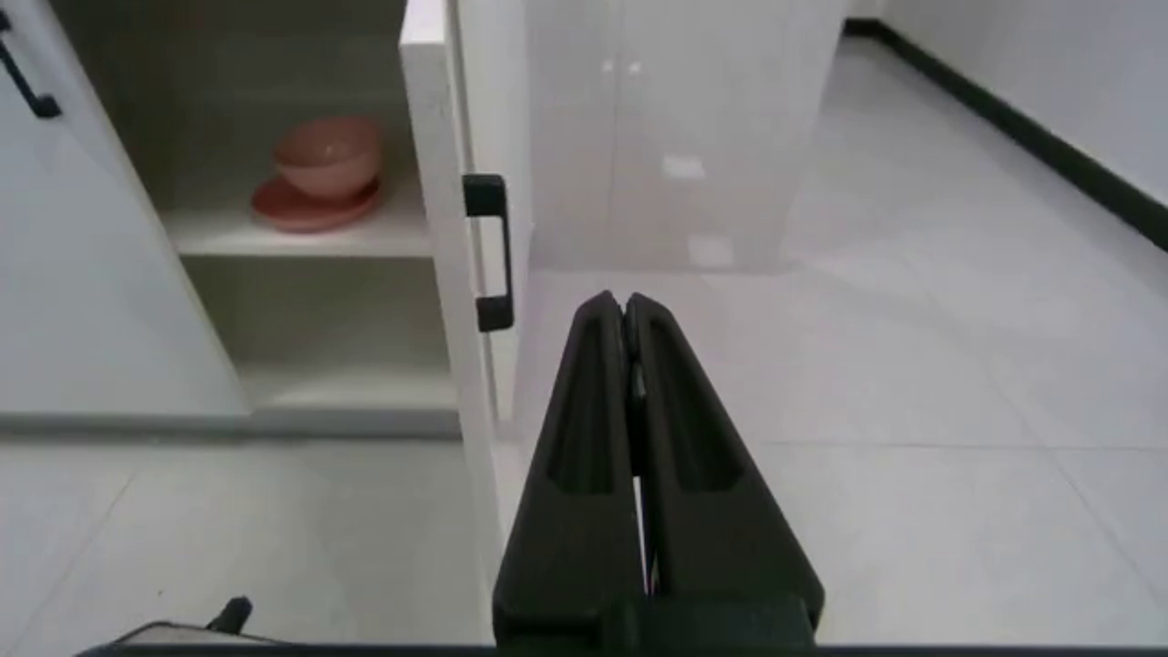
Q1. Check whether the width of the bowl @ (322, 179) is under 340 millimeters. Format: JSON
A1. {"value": true}

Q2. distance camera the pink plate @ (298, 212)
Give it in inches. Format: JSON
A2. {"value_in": 31.3}

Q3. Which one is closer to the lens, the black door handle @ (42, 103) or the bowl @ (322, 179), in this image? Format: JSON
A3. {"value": "black door handle"}

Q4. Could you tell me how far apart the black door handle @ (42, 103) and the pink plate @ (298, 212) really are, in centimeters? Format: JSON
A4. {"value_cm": 26.6}

